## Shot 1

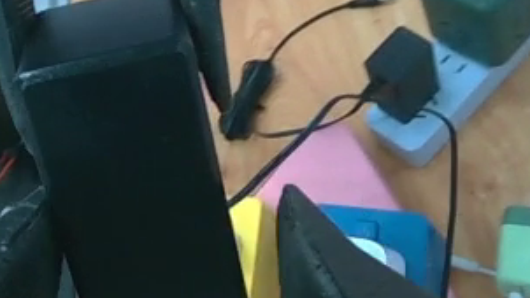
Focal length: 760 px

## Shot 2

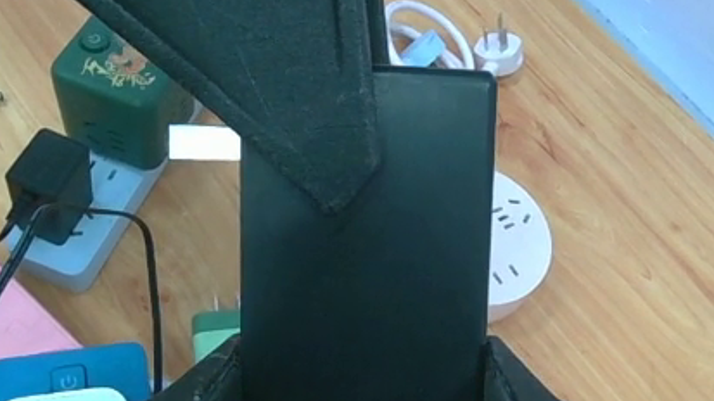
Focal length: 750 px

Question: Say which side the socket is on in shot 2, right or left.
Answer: left

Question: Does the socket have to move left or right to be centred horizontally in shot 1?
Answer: left

